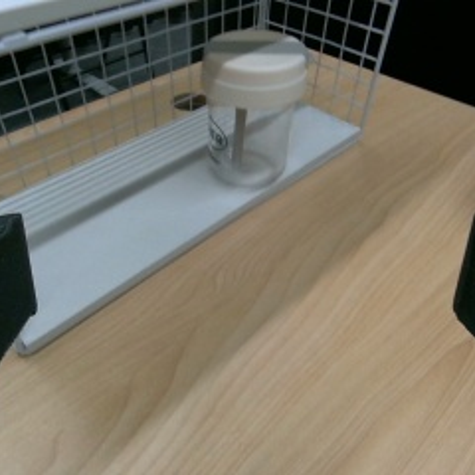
the round lid depth value	31.1cm
width of the round lid	7.6cm
